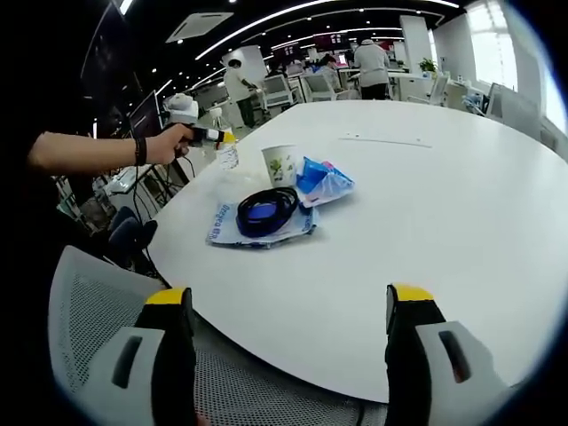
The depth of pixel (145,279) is 25.4 cm.
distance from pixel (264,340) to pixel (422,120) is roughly 82.7 cm
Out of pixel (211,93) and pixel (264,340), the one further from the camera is pixel (211,93).
